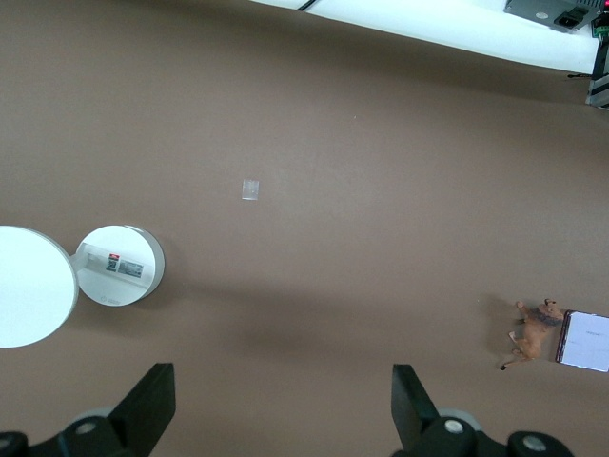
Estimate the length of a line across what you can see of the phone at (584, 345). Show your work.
Actual span ≈ 8.6 cm
Opposite edges: (581, 367), (591, 314)
Span in the image = √((591 − 581)² + (367 − 314)²) = 54 px
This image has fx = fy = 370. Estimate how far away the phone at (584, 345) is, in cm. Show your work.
Depth = focal length × actual span / span in the image = 370 × 8.6 / 54 = 58.9 cm
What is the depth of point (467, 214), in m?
0.575
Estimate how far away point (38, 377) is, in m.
0.563
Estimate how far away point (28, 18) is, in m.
0.547
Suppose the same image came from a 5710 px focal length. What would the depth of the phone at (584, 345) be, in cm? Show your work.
Depth = focal length × actual span / span in the image = 5710 × 8.6 / 54 = 909.4 cm
